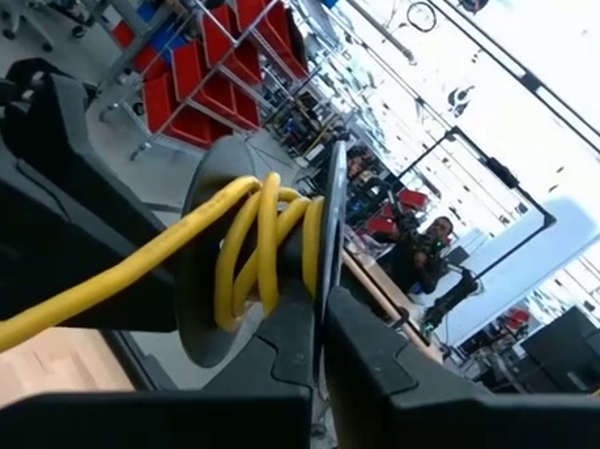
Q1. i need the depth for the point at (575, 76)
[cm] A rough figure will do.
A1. 342

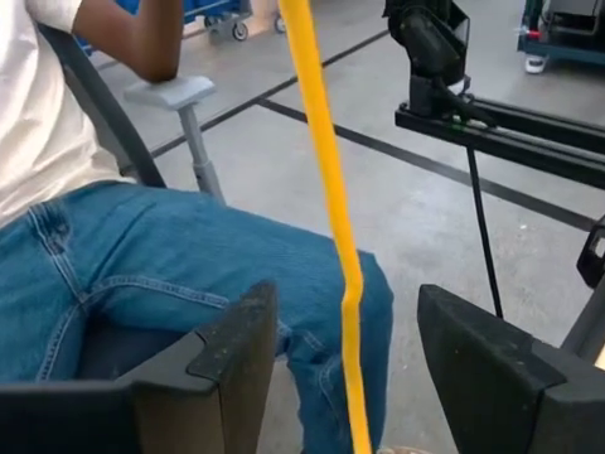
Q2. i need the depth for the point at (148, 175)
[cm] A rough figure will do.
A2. 92

